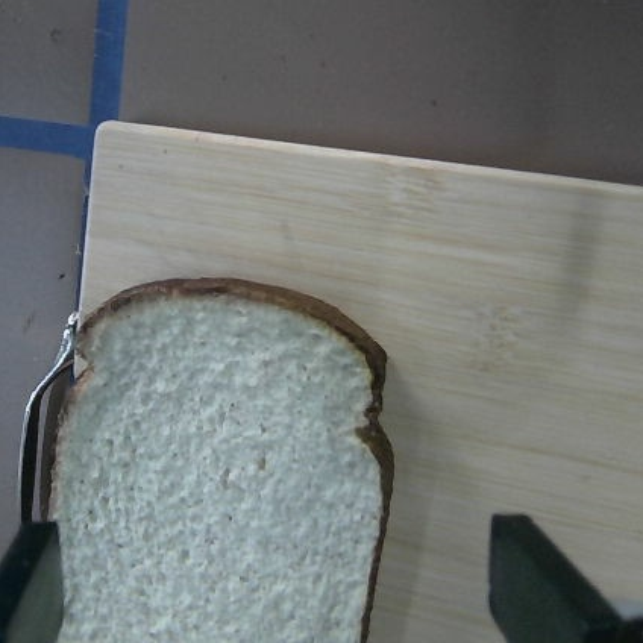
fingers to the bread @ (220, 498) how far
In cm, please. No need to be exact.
about 5 cm
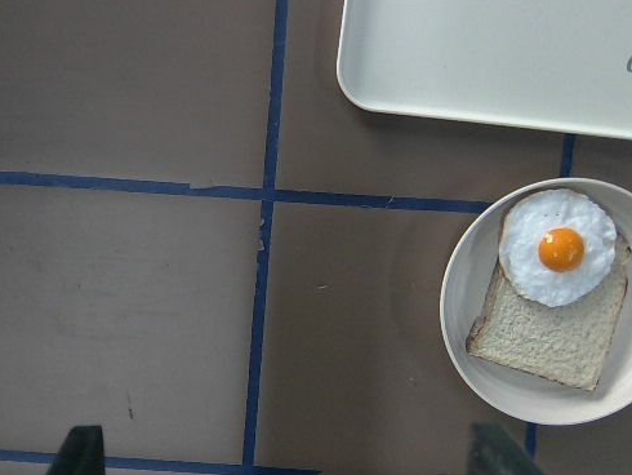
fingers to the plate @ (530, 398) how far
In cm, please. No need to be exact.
about 41 cm
